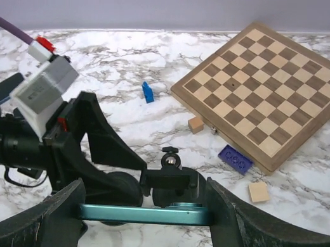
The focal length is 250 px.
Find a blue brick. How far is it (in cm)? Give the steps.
Location: (235, 160)
Edges: (221, 150), (249, 169)
Apparent span = √((249 − 221)² + (169 − 150)²) = 34 px
Physical span ≈ 6.5 cm
Distance from the camera = focal length × physical span ÷ apparent span = 250 × 6.5 ÷ 34 = 47.8 cm
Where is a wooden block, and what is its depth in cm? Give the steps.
Location: (259, 192)
Edges: (257, 182), (259, 202)
Apparent span = √((259 − 257)² + (202 − 182)²) = 20 px
Physical span ≈ 3.6 cm
Distance from the camera = focal length × physical span ÷ apparent span = 250 × 3.6 ÷ 20 = 45.0 cm
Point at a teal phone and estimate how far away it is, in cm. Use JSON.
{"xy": [143, 214], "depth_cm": 12.2}
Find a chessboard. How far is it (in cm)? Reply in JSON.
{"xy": [269, 104], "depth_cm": 51.4}
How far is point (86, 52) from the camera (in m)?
0.72
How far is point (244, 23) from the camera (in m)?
0.63
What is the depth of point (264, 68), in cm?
55.5
